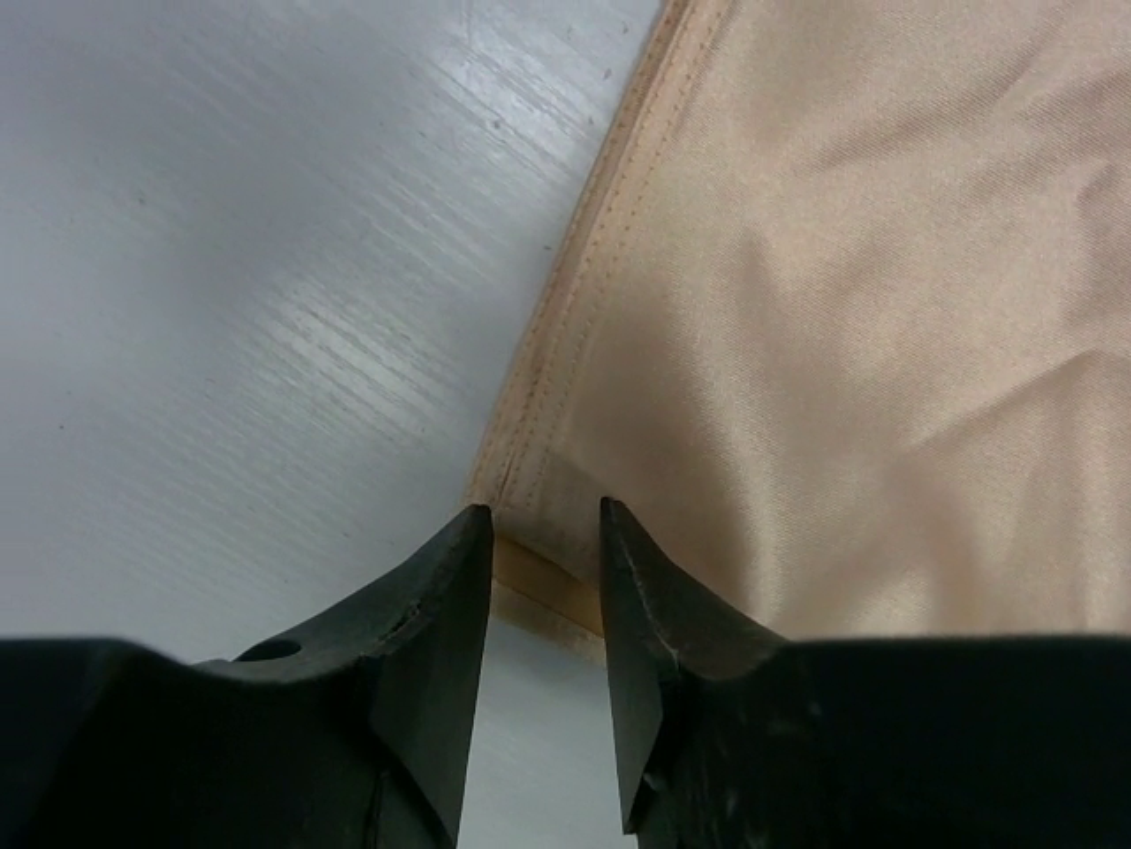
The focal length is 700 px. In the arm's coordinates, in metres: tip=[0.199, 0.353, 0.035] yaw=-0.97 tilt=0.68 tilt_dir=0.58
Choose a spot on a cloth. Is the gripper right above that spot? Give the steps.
Cloth: at (831, 335)
Going straight down, the gripper lands at: (545, 508)
Gap right in the picture ≈ 0.061 m
Gap up in the picture ≈ 0.038 m
Picture right, in the arm's axes = (cos(yaw), sin(yaw)) = (cos(-0.97), sin(-0.97)) = (0.565, -0.825)
Picture up, in the arm's axes = (-sin(yaw), cos(yaw)) = (0.825, 0.565)
Move = gap right × picture right + gap up × picture up = 0.061 × (0.565, -0.825) + 0.038 × (0.825, 0.565) = (0.066, -0.029) m
Goal = tip + move = (0.199, 0.353) + (0.066, -0.029) = (0.265, 0.324) m
Distance to move = √(0.066² + (-0.029)²) = 0.072 m
Lined up (within 0.02 m)? 0.072 ≥ 0.02, so no
